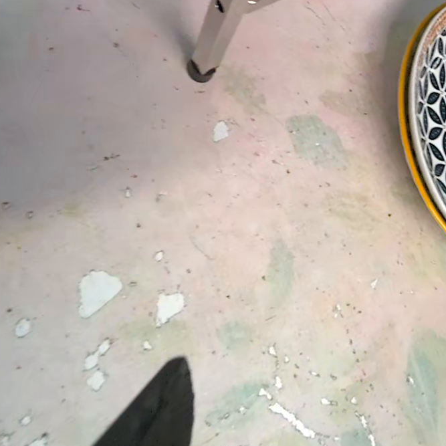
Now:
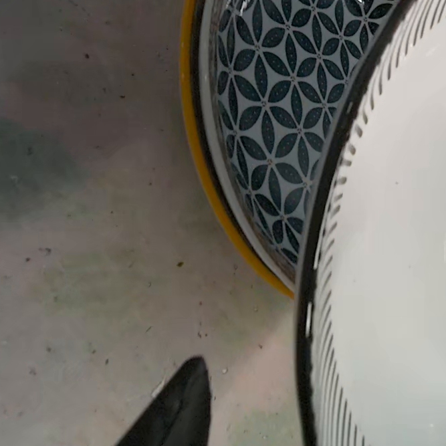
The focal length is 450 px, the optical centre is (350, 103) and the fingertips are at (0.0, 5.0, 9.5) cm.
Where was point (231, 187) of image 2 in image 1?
[427, 170]
